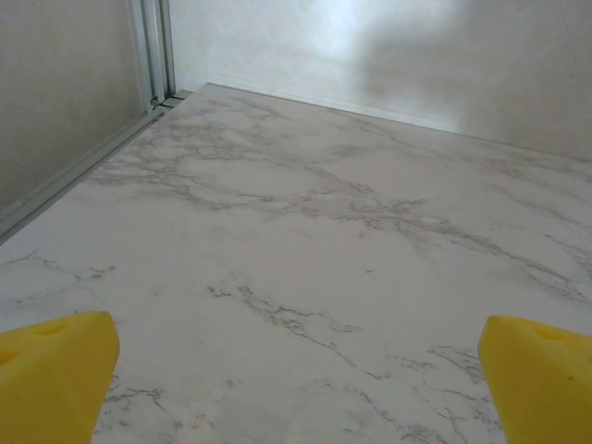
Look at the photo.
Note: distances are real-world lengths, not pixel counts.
- dist the point at 415,245 to the point at 314,165: 5 in
- the point at 415,245 distance to camera: 11 in
- depth of the point at 436,429: 7 in
- the point at 314,165 range from camera: 14 in
- the point at 273,105 or the point at 577,308 in front: the point at 577,308
- depth of the point at 291,309: 9 in
- point-to-point distance the point at 291,309–the point at 273,105: 12 in
